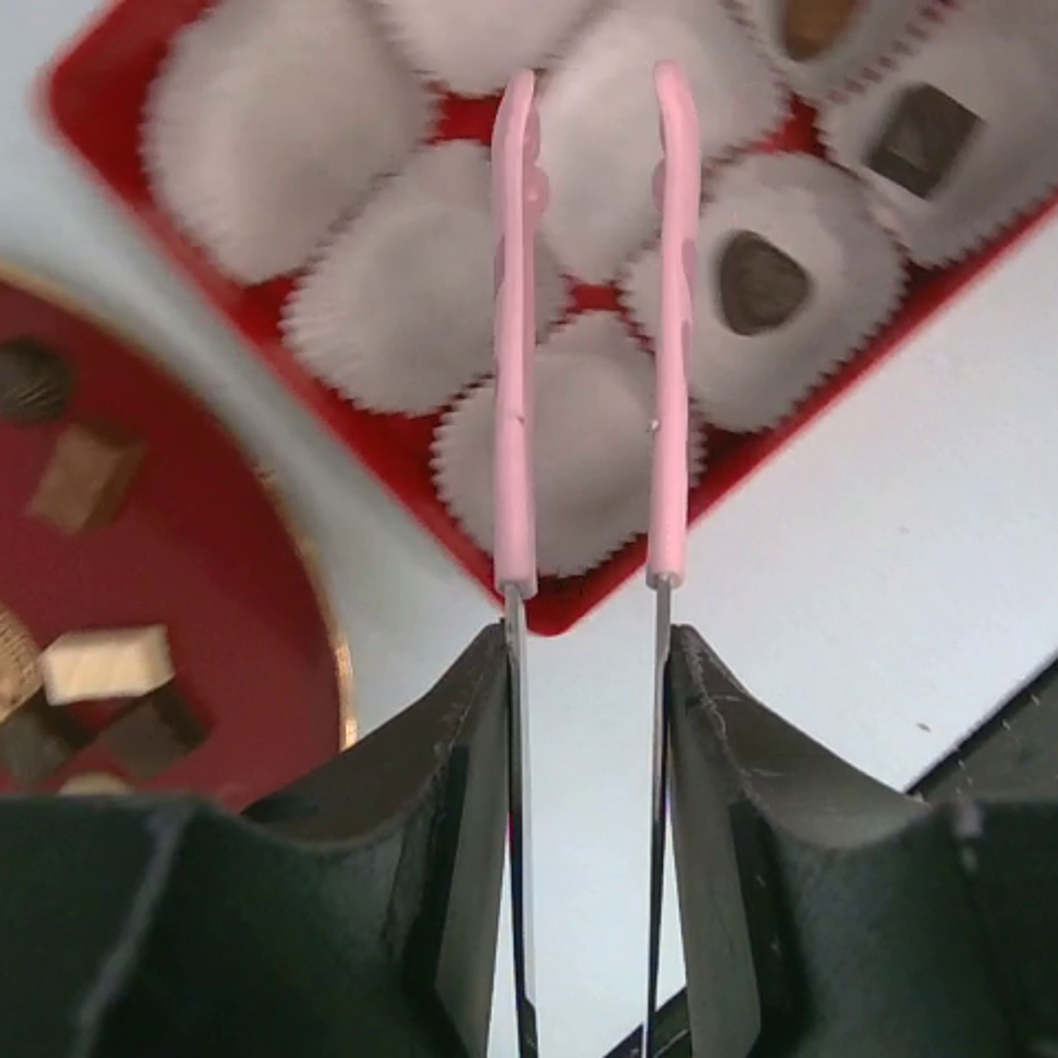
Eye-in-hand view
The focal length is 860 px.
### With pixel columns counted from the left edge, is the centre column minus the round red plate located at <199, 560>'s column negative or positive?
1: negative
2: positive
2

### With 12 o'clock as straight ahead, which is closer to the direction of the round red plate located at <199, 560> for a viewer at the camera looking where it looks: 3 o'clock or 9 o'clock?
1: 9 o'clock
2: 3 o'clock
1

